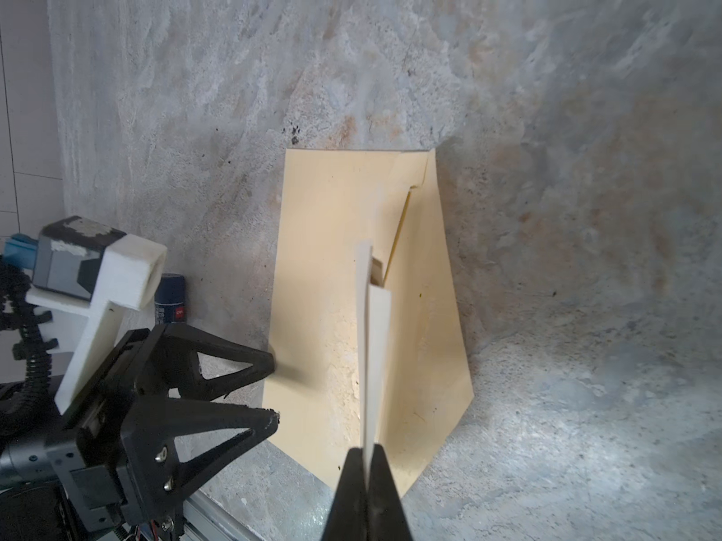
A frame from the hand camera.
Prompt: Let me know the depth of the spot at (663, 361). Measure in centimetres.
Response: It's 12.0 centimetres away.

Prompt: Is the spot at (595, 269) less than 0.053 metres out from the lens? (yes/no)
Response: No.

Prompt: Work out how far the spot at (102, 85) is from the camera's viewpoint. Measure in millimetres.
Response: About 394 millimetres from the camera.

